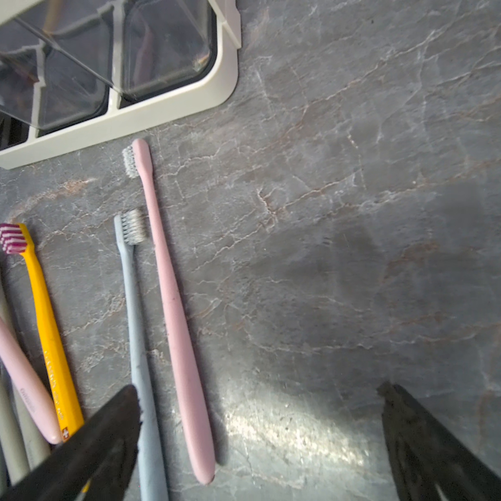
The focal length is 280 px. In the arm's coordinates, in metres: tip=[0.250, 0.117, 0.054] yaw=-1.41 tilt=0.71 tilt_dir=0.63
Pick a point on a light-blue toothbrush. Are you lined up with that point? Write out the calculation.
Light-blue toothbrush: pixel (130, 226)
Where the gripper would land if it went straight down: (294, 369)
Offset right in the picture ≈ -0.100 m
Offset up in the picture ≈ 0.071 m
Picture right, in the arm's axes = (cos(yaw), sin(yaw)) = (cos(-1.41), sin(-1.41)) = (0.160, -0.987)
Picture up, in the arm's axes = (-sin(yaw), cos(yaw)) = (0.987, 0.160)
Move = offset right × picture right + offset up × picture up = -0.100 × (0.160, -0.987) + 0.071 × (0.987, 0.160) = (0.054, 0.110) m
New position = tip + move = (0.250, 0.117) + (0.054, 0.110) = (0.304, 0.227) m
Distance to move = √(0.054² + 0.110²) = 0.123 m
Lined up (within 0.02 m)? 0.123 ≥ 0.02, so no
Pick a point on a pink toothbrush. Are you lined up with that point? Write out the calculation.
Pink toothbrush: pixel (194, 416)
Where the gripper would land if it went straight down: (294, 369)
Offset right in the picture ≈ -0.049 m
Offset up in the picture ≈ -0.023 m
Picture right, in the arm's axes = (cos(yaw), sin(yaw)) = (cos(-1.41), sin(-1.41)) = (0.160, -0.987)
Picture up, in the arm's axes = (-sin(yaw), cos(yaw)) = (0.987, 0.160)
Move = offset right × picture right + offset up × picture up = -0.049 × (0.160, -0.987) + (-0.023) × (0.987, 0.160) = (-0.031, 0.045) m
New position = tip + move = (0.250, 0.117) + (-0.031, 0.045) = (0.219, 0.162) m
Distance to move = √((-0.031)² + 0.045²) = 0.055 m
Lined up (within 0.02 m)? 0.055 ≥ 0.02, so no
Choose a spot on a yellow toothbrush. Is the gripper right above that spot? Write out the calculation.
Yellow toothbrush: pixel (13, 234)
Where the gripper would land if it went straight down: (294, 369)
Offset right in the picture ≈ -0.206 m
Offset up in the picture ≈ 0.072 m
Picture right, in the arm's axes = (cos(yaw), sin(yaw)) = (cos(-1.41), sin(-1.41)) = (0.160, -0.987)
Picture up, in the arm's axes = (-sin(yaw), cos(yaw)) = (0.987, 0.160)
Move = offset right × picture right + offset up × picture up = -0.206 × (0.160, -0.987) + 0.072 × (0.987, 0.160) = (0.038, 0.215) m
New position = tip + move = (0.250, 0.117) + (0.038, 0.215) = (0.288, 0.332) m
Distance to move = √(0.038² + 0.215²) = 0.218 m
Lined up (within 0.02 m)? 0.218 ≥ 0.02, so no
